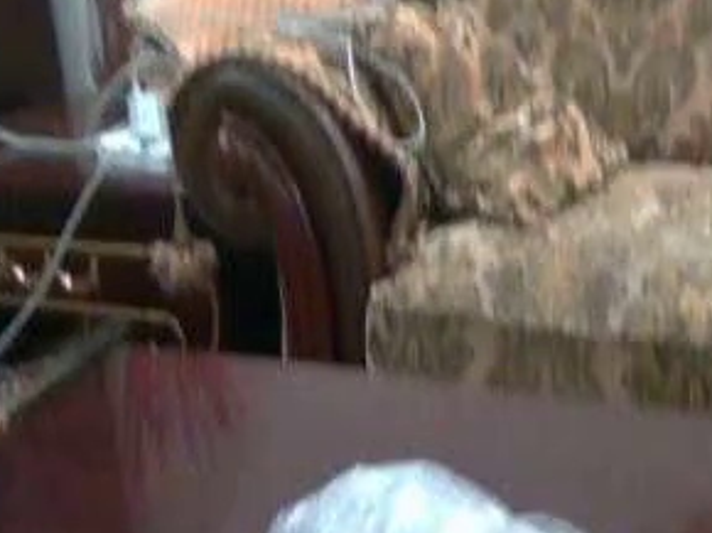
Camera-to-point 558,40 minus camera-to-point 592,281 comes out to 0.49m.
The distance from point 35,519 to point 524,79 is 0.99m.
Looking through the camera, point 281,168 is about 1.15m away.
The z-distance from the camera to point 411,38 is 1.23m.
